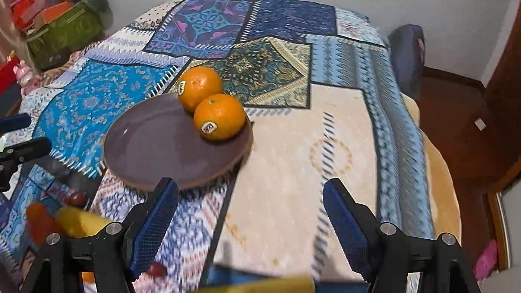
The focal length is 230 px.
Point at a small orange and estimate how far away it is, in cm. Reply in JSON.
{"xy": [219, 117], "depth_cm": 26.1}
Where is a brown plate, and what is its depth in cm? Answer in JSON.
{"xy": [155, 140], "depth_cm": 28.5}
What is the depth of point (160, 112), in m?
0.32
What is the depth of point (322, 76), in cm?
38.3
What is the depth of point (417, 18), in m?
1.03
